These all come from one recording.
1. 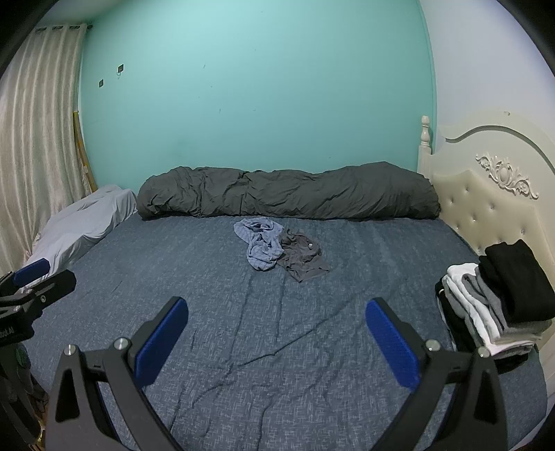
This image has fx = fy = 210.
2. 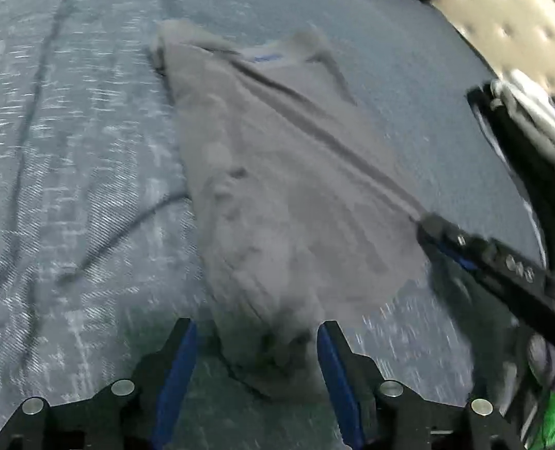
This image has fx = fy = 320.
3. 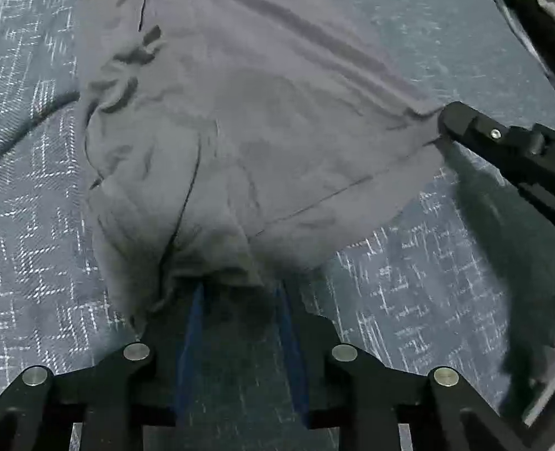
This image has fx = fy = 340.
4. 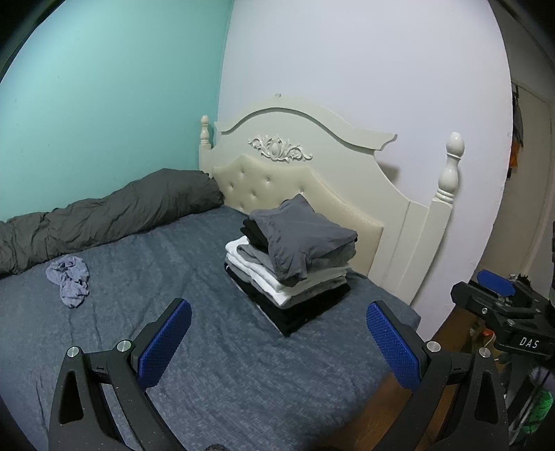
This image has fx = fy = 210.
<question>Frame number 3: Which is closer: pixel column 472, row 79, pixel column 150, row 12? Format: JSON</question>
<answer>{"value": "pixel column 150, row 12"}</answer>
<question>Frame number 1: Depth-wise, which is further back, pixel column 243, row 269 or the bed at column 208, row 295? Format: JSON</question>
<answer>{"value": "pixel column 243, row 269"}</answer>
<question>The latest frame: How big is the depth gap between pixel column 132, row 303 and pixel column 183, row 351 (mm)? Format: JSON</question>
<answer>{"value_mm": 104}</answer>
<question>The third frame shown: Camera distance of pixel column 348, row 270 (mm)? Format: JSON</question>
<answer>{"value_mm": 162}</answer>
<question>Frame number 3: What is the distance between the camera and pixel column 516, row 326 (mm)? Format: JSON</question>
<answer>{"value_mm": 193}</answer>
